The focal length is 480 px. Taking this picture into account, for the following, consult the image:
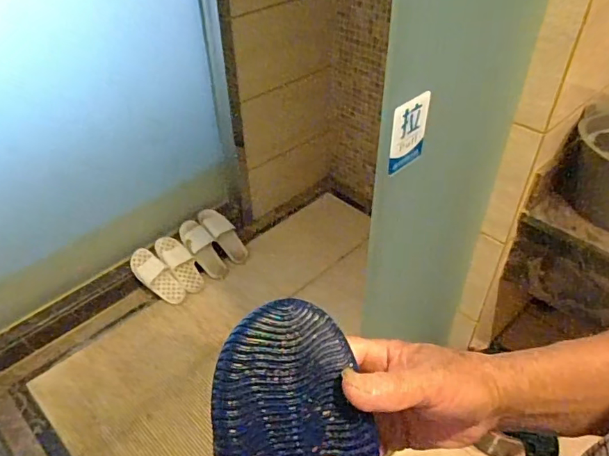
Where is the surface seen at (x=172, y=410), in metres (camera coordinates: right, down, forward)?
(-0.411, 0.570, 1.513)

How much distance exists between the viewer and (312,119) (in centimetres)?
199.9

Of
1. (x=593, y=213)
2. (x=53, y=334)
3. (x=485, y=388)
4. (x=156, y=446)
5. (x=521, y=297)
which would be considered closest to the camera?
(x=485, y=388)

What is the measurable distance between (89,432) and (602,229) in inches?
58.87

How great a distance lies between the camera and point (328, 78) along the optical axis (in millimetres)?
1869

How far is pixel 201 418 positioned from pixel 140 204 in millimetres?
799

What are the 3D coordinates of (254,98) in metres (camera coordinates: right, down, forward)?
(-0.191, -0.499, 1.866)

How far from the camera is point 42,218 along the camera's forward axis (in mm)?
1617

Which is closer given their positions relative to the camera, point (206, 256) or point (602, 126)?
point (602, 126)

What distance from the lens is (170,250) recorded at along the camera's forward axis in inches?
71.91

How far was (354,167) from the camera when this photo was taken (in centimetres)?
217.7

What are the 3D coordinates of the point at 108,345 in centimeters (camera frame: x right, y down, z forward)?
(-66.9, 40.1, 165.1)

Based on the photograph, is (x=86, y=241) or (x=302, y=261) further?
(x=302, y=261)

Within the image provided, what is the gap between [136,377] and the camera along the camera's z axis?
157.8 centimetres

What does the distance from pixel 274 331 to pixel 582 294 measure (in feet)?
3.522

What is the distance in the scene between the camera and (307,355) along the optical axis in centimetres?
33.2

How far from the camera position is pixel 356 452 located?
13.05 inches

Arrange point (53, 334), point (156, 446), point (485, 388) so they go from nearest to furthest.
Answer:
point (485, 388), point (156, 446), point (53, 334)

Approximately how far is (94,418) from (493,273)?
1.251 meters

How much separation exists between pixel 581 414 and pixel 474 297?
3.315 feet

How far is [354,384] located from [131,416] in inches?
54.51

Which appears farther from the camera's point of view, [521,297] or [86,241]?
[86,241]

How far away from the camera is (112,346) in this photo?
5.416 feet
